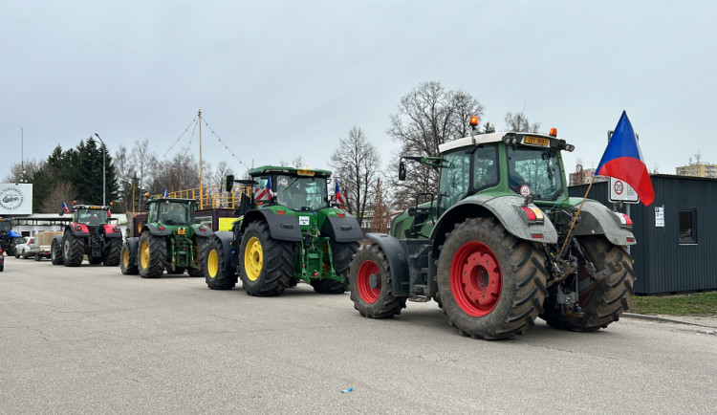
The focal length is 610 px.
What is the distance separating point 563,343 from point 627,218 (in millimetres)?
1917

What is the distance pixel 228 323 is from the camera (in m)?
8.92

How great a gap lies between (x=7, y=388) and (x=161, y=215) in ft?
51.4

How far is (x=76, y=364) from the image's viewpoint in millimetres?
6191

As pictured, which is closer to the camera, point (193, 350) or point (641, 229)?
point (193, 350)

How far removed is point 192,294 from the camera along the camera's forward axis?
1350 centimetres

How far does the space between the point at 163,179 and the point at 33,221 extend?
15.6 m

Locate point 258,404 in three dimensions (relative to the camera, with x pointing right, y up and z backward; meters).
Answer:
(-0.77, -1.52, -4.73)

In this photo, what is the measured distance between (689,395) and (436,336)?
332cm

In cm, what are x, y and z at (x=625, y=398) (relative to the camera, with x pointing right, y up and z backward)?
(210, -150, -482)

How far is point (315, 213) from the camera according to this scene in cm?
1369

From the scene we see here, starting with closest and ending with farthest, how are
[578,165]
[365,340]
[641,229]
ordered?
1. [365,340]
2. [641,229]
3. [578,165]

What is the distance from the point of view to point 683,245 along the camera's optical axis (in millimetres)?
13945

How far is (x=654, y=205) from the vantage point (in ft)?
43.9

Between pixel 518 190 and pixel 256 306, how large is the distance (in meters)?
5.52

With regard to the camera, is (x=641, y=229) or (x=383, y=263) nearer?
(x=383, y=263)

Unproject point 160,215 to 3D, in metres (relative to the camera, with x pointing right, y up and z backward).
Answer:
(-6.64, -0.27, -20.50)

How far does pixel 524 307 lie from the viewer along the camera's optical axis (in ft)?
22.8

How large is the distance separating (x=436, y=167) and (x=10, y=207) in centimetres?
6514

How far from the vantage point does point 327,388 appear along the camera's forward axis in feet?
16.9

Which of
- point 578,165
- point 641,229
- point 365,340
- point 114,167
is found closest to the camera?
point 365,340

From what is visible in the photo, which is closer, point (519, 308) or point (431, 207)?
point (519, 308)

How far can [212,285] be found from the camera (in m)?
14.8
